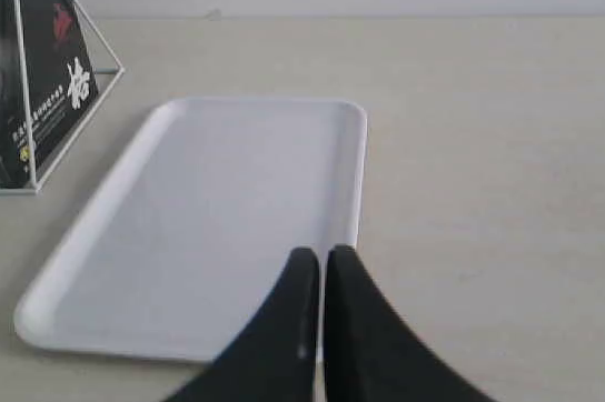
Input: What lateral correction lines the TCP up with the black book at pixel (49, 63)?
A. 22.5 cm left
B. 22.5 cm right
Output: A. 22.5 cm left
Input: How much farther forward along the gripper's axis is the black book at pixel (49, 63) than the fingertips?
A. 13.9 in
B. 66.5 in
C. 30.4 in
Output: A. 13.9 in
